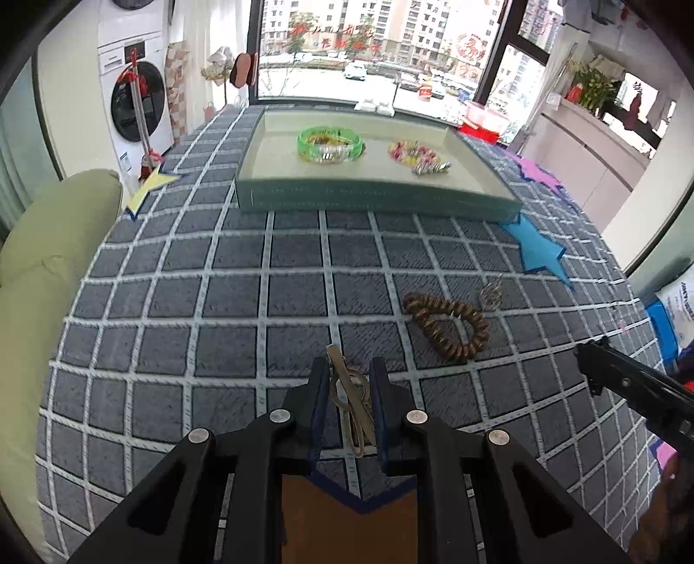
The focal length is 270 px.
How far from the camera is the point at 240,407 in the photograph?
123 millimetres

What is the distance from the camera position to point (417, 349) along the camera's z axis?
15.8 cm

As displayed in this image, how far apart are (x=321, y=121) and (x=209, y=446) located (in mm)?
383

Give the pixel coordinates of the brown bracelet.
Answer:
[447,326]

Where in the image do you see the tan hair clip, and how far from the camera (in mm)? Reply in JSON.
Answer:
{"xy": [352, 401], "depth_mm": 132}

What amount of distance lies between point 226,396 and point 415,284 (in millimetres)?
143

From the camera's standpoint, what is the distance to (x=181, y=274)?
16.2 cm

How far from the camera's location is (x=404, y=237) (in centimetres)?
21.5

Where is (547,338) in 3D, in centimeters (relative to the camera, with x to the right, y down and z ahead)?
(16.6, 3.5, 17.8)

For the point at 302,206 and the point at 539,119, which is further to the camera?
the point at 539,119

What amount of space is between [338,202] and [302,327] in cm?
11.4

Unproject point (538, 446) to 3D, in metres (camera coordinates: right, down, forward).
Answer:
(0.127, 0.101, 0.126)

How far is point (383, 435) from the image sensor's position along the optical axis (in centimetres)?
7.2

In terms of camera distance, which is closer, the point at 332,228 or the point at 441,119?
the point at 332,228

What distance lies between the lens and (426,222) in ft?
0.76

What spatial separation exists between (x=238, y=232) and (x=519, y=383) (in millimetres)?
236

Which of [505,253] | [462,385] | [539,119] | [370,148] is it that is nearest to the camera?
[462,385]

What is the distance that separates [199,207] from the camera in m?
0.20

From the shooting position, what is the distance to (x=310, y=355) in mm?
146
